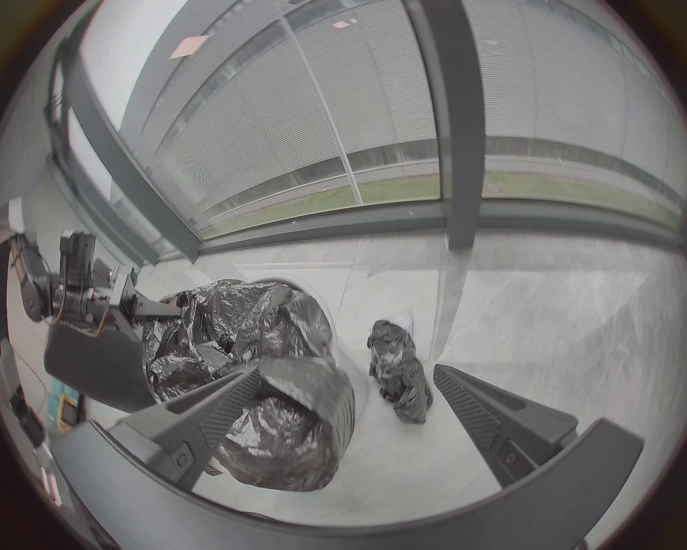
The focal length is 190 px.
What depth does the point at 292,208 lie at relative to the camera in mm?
666

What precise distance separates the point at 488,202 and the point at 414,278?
0.314m

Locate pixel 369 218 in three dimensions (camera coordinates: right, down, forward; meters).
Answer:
(0.081, -0.173, 0.544)

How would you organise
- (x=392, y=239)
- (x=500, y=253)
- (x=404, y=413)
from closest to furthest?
(x=404, y=413)
(x=500, y=253)
(x=392, y=239)

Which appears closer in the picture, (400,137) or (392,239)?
(400,137)

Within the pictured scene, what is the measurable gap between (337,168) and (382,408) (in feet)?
1.964

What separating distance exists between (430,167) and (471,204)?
0.591 ft

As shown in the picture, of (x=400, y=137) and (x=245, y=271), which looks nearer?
(x=400, y=137)

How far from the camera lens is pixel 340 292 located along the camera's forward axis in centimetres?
48.0

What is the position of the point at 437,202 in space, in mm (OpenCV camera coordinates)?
(275, -213, 482)

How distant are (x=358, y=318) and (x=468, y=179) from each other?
1.215 feet

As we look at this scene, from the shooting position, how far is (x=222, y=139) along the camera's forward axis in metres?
0.471

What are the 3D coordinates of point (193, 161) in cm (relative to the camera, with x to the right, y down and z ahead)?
(-61.9, -47.1, 55.4)

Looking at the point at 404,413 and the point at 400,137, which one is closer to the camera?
the point at 404,413

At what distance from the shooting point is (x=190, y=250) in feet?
3.216

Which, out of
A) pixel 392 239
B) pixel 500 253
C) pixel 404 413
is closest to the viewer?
pixel 404 413

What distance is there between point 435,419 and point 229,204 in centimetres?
98.8

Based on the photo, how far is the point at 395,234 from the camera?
528 millimetres

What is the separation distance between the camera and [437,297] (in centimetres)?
38.1

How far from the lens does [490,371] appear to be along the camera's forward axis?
0.257 metres

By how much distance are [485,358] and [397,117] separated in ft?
1.795

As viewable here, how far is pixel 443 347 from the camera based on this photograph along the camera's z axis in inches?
12.51

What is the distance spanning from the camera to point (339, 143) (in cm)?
43.4
